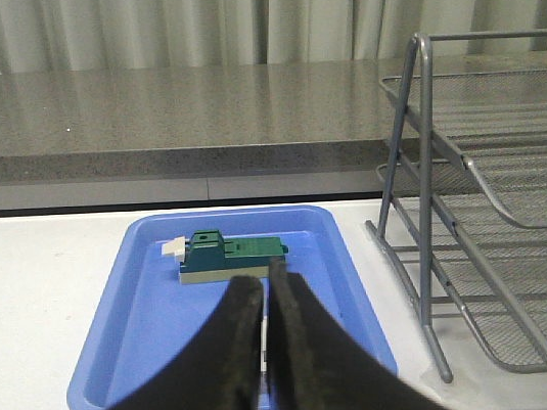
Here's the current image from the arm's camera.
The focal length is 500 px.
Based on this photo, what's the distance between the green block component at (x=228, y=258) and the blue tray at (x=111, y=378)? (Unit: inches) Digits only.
6.8
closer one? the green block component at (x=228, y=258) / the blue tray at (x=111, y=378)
blue tray
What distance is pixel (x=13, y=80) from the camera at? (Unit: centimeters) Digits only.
113.0
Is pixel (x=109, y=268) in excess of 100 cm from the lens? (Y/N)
N
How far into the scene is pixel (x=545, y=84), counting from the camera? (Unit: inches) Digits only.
25.5
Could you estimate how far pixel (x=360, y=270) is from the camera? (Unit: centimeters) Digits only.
58.5
